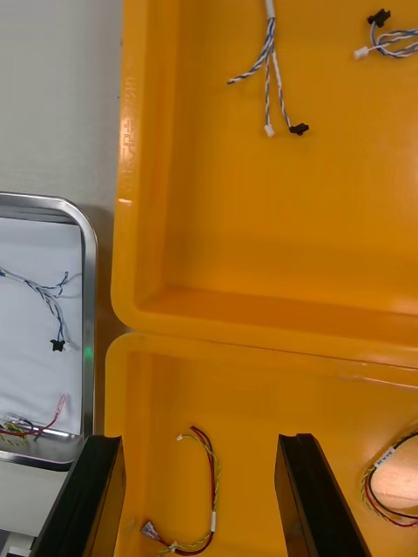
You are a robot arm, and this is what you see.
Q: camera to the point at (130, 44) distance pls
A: Its depth is about 8.2 inches.
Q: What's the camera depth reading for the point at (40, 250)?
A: About 12.4 inches.
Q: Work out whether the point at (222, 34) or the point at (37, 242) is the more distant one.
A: Farther: the point at (37, 242)
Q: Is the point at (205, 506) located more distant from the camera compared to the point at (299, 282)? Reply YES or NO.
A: YES
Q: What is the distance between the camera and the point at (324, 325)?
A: Roughly 9.7 inches.
